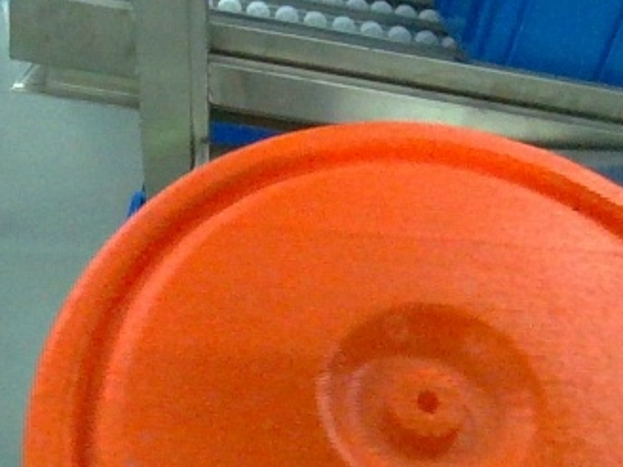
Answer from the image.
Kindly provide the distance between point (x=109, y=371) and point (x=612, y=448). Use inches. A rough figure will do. 2 inches
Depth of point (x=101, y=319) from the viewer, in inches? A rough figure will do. 3 inches
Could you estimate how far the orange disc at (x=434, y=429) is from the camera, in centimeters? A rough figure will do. 8 centimeters
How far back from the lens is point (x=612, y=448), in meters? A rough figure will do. 0.08 meters
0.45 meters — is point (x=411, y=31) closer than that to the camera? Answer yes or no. no
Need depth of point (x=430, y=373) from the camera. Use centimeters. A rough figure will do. 8 centimeters
